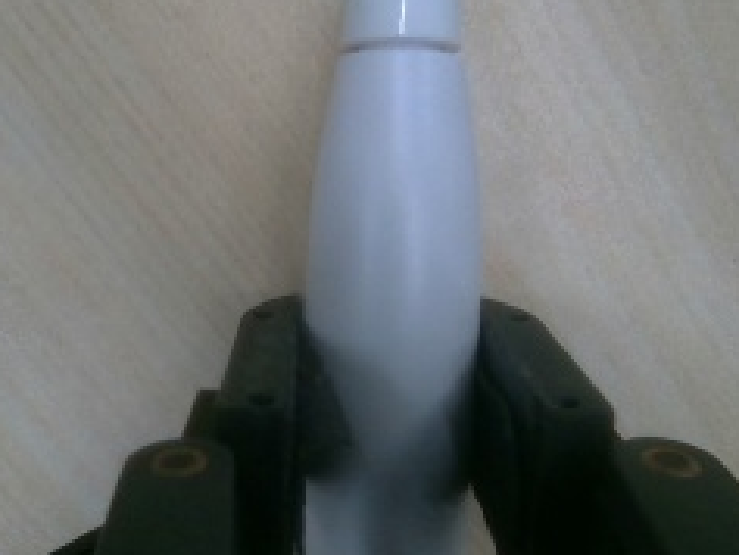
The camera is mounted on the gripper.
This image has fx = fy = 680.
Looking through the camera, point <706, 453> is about 2.8 in away.
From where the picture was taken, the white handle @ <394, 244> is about 3.1 in away.
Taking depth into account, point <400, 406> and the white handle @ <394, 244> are 0.8 in apart.
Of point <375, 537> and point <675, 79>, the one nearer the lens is point <375, 537>.
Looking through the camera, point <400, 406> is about 3.2 in away.
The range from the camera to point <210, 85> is 4.1 in.
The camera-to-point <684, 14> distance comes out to 4.3 in.
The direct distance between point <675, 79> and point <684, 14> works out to 0.4 in.
